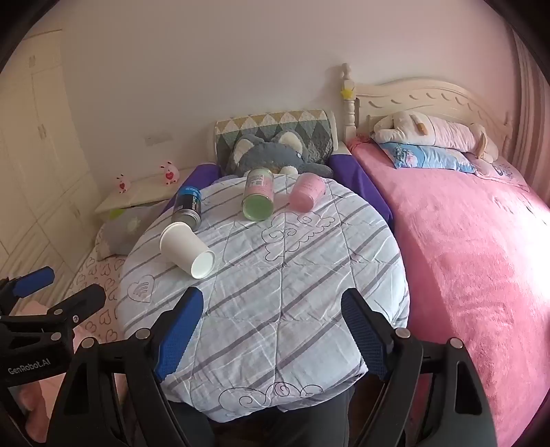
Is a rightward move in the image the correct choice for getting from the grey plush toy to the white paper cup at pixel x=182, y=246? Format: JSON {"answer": "no"}
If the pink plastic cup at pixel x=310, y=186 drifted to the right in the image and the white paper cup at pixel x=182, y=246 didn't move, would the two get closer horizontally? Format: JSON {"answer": "no"}
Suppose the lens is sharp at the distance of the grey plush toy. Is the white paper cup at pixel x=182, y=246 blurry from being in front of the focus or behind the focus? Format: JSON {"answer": "in front of the focus"}
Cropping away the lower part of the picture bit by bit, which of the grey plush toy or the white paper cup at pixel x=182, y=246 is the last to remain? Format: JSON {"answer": "the grey plush toy"}
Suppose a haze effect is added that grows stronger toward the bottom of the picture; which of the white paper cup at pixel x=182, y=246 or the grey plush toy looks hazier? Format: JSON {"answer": "the white paper cup"}
